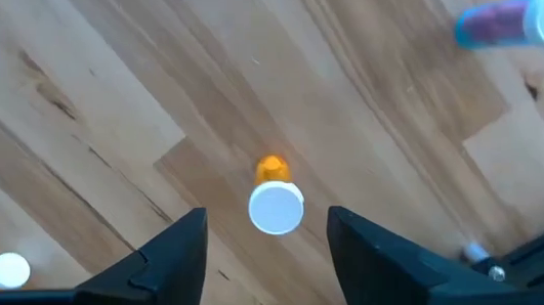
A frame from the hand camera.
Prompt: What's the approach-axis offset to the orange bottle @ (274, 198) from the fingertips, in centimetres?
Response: 4.5 cm

